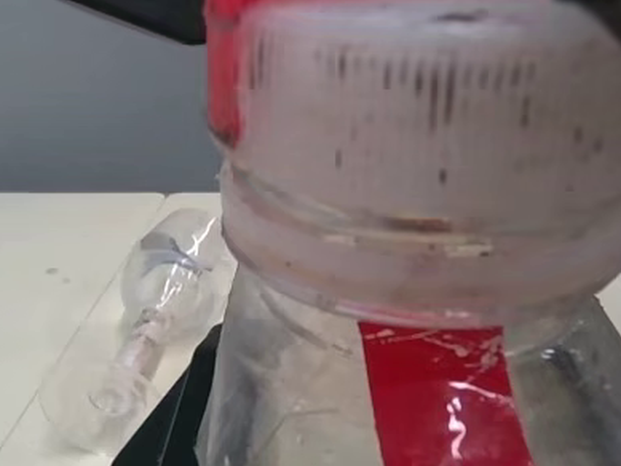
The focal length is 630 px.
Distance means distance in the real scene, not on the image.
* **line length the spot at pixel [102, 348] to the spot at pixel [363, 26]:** 38.3 centimeters.
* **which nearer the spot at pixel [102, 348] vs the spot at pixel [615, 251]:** The spot at pixel [615, 251].
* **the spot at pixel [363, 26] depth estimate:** 5.8 centimeters.
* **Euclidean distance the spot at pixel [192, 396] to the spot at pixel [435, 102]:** 4.1 centimeters.
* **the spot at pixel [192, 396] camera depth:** 7.0 centimeters.
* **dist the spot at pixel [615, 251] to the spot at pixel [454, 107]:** 2.3 centimeters.
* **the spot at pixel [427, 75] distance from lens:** 5.8 centimeters.
